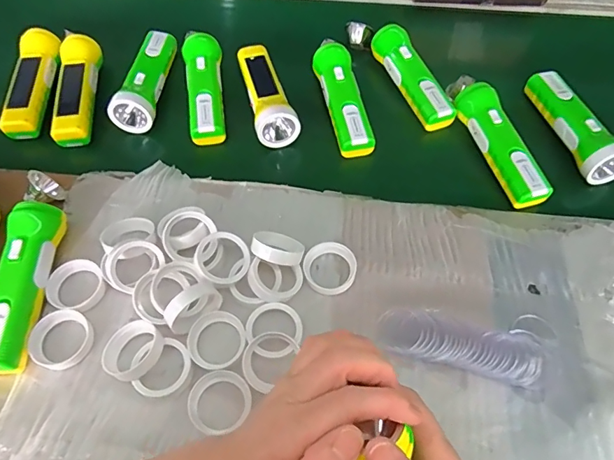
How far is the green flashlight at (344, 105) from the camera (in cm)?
57.3
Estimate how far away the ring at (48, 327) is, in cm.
42.8
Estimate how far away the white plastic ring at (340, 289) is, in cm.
46.2
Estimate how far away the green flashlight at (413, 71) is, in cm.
58.0
